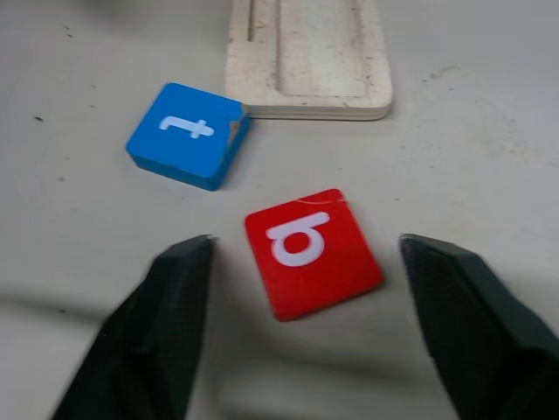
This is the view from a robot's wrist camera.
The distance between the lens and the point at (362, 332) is 9 cm.
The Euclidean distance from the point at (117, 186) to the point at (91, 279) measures 3 cm.
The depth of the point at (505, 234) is 10 cm.
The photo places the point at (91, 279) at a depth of 9 cm.
